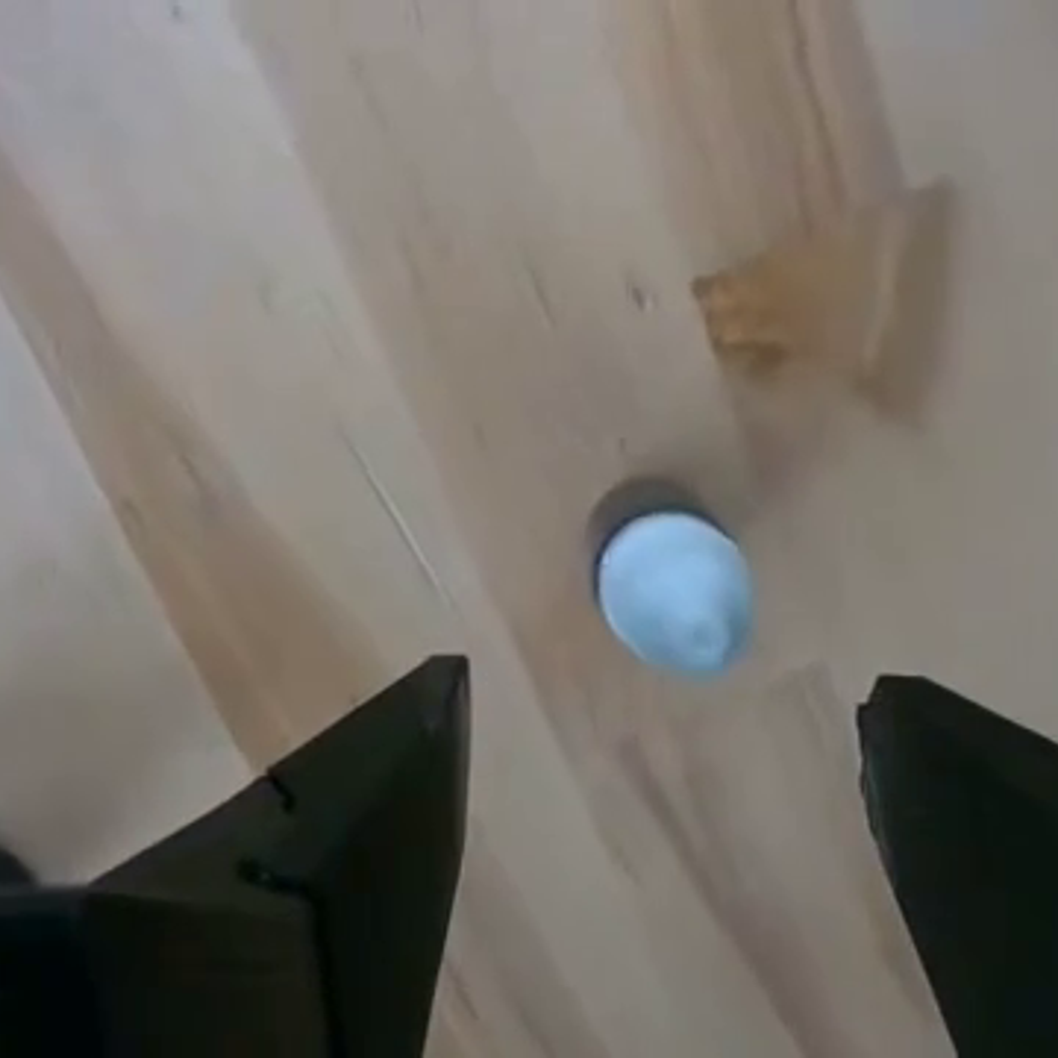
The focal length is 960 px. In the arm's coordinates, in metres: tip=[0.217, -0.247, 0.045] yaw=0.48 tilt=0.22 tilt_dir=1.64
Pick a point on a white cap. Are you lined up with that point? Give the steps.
White cap: at (671, 592)
Spot straight below the gripper: (632, 622)
Offset right in the picture ≈ 0.000 m
Offset up in the picture ≈ 0.013 m
Picture right, in the arm's axes = (cos(yaw), sin(yaw)) = (cos(0.48), sin(0.48)) = (0.887, 0.462)
Picture up, in the arm's axes = (-sin(yaw), cos(yaw)) = (-0.462, 0.887)
Move = offset right * picture right + offset up * picture up = 0.000 * (0.887, 0.462) + 0.013 * (-0.462, 0.887) = (-0.006, 0.012) m
New position = tip + move = (0.217, -0.247) + (-0.006, 0.012) = (0.211, -0.235) m
Distance to move = sqrt((-0.006)^2 + 0.012^2) = 0.013 m
Lined up (within 0.02 m)? 0.013 < 0.02, so yes
